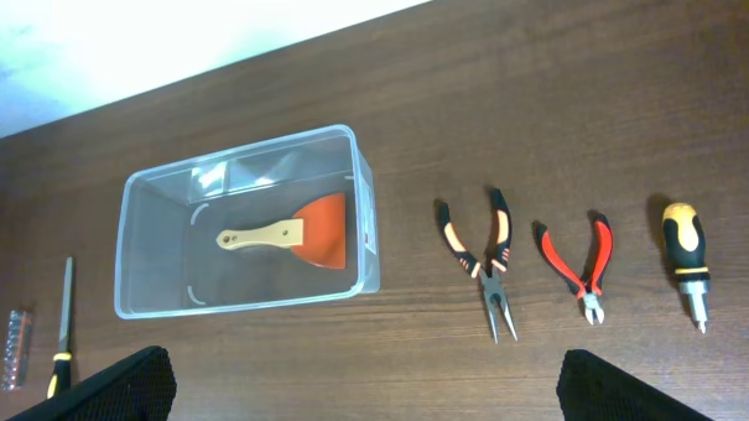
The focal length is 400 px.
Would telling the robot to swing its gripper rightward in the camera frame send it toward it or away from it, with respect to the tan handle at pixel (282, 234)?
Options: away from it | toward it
away from it
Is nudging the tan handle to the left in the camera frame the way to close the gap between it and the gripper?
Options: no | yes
no
